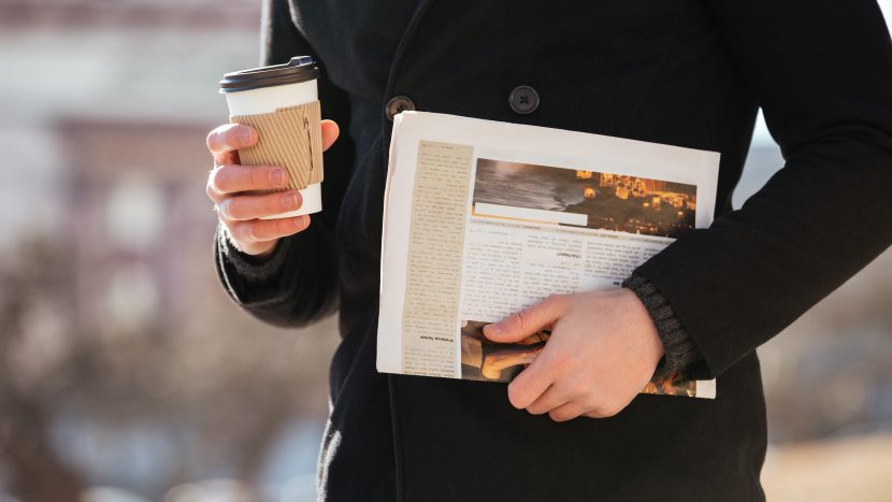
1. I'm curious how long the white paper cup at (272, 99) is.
12.7 centimeters
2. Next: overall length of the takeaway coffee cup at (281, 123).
12.7 centimeters
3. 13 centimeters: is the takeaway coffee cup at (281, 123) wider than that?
no
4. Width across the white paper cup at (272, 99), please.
7.6 centimeters
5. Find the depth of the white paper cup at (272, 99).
111.4 centimeters
